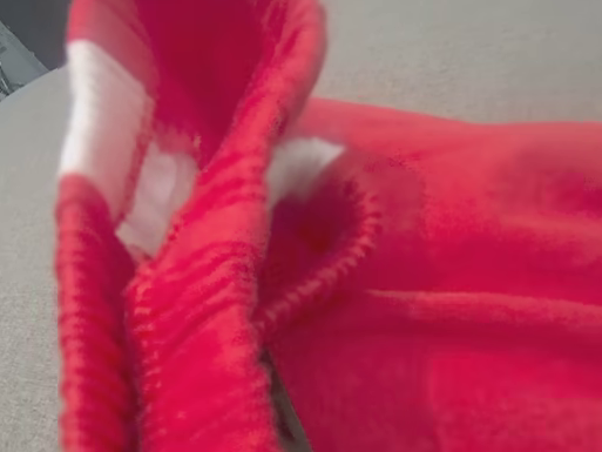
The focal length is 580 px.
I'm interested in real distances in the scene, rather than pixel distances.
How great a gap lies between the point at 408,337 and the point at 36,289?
0.25 m

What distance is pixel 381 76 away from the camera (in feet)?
0.95

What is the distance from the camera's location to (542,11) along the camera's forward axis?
0.889ft

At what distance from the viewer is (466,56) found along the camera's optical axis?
271mm

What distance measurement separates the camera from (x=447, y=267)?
0.14 meters

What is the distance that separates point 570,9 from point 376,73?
3.23 inches

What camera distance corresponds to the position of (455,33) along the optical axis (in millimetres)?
288

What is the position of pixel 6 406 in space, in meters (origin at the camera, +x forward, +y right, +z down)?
(0.261, -0.143, 0.089)

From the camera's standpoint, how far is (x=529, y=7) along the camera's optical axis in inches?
10.86

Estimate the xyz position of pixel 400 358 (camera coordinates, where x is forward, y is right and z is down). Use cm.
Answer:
(12.4, 2.0, 2.8)

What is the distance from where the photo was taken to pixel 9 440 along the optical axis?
24.6 centimetres

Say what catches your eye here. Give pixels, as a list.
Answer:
- bunched waistband [184,223]

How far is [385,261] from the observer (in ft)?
0.44
